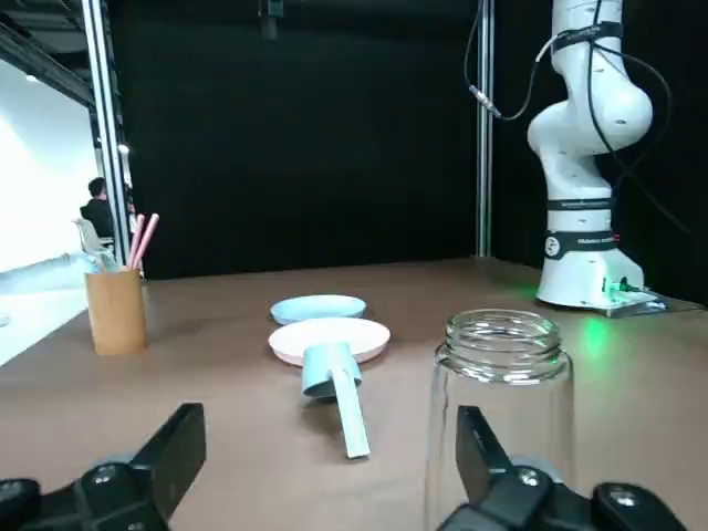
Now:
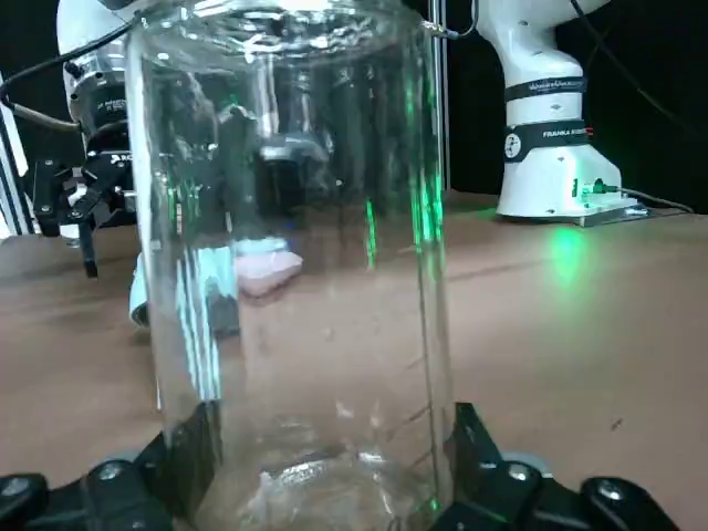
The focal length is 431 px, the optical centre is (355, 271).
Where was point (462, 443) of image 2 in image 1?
on the gripper
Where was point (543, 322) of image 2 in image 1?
[578, 412]
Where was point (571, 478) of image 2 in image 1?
hidden
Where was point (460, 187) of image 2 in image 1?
[501, 256]
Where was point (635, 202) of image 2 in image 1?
[655, 298]
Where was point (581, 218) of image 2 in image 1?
[608, 310]
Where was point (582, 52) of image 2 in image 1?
[611, 176]
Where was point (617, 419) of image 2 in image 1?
hidden
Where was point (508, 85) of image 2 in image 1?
[549, 198]
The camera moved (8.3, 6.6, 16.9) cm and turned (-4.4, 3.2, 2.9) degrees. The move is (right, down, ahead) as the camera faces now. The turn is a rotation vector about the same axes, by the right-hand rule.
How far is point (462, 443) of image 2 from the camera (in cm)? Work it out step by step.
Same point in image 1: it moves with the camera, so can't triangulate
Depth by eye ~ 12.0 cm
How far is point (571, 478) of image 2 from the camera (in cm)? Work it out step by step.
Same point in image 1: hidden, so can't triangulate
Depth by eye ~ 15.8 cm
